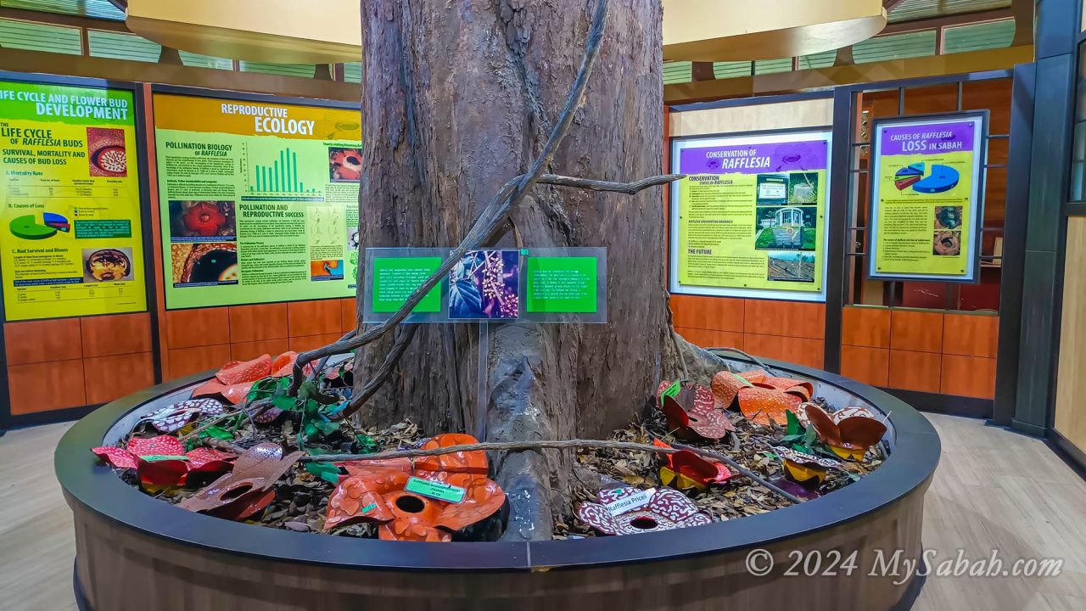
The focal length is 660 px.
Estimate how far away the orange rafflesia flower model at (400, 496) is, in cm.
145.5
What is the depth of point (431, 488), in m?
1.468
